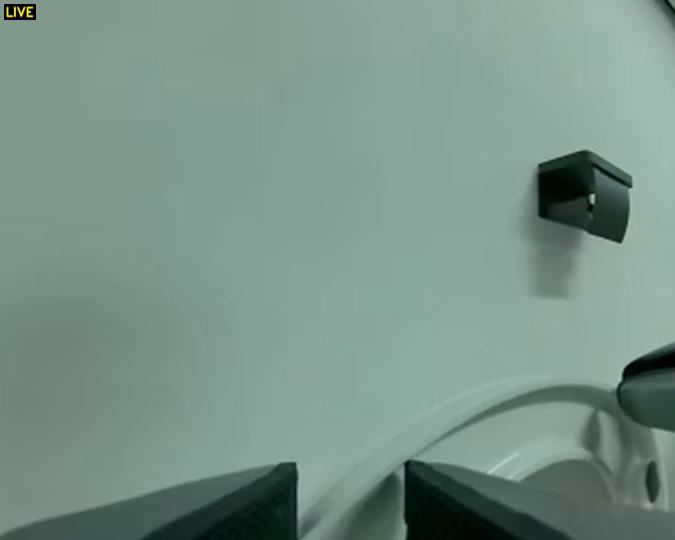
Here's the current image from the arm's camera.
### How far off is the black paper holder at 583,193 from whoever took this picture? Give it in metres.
0.414 m

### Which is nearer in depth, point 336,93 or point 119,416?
point 119,416

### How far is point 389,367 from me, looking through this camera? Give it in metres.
0.399 m

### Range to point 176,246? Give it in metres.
0.332 m

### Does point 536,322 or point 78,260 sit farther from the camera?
point 536,322

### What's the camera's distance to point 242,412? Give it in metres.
0.345 m

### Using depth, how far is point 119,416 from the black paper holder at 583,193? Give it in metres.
0.737 m

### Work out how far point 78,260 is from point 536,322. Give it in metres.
0.684 m

